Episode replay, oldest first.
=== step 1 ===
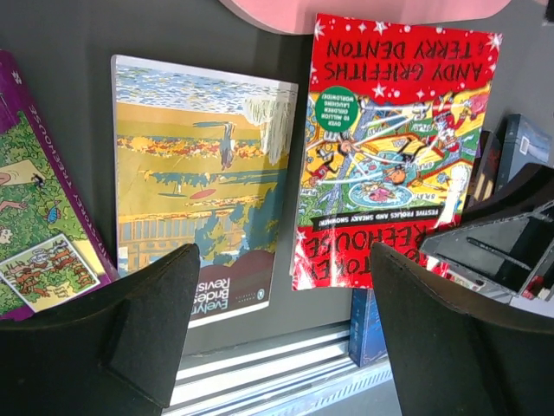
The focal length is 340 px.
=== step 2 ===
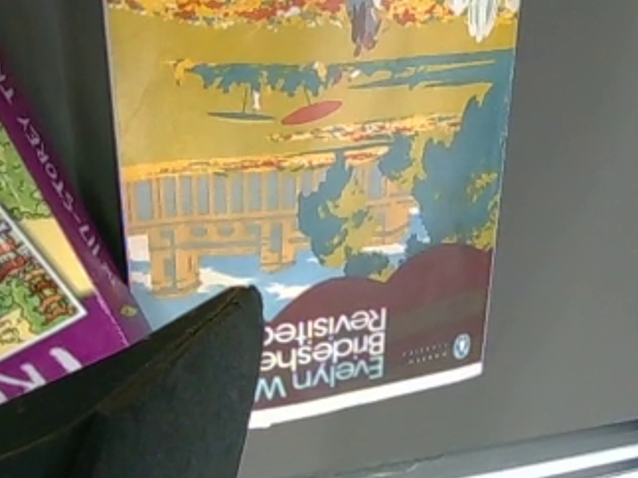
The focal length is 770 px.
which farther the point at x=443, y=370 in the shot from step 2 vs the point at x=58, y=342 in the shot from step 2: The point at x=443, y=370 in the shot from step 2
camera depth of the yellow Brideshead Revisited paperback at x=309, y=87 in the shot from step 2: 23 centimetres
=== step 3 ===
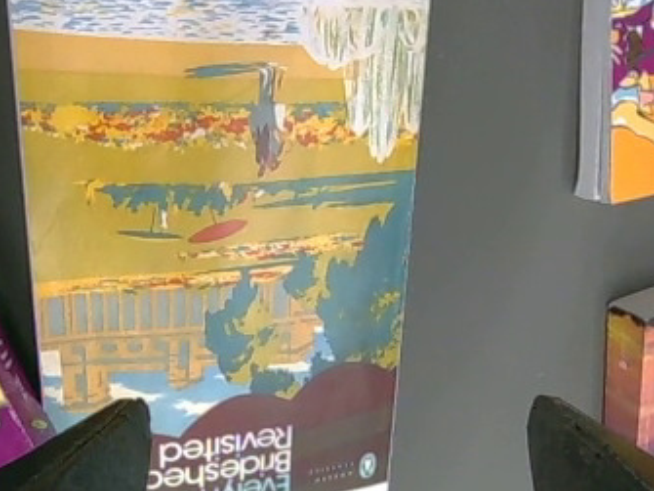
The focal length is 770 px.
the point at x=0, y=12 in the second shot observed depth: 23 centimetres
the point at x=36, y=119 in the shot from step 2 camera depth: 22 centimetres
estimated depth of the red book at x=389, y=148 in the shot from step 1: 25 centimetres
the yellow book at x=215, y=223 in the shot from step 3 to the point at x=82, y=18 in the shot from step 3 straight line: 7 centimetres
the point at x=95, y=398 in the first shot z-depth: 7 centimetres
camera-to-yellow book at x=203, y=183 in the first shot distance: 24 centimetres
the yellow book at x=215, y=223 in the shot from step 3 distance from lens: 24 centimetres
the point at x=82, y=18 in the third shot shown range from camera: 21 centimetres
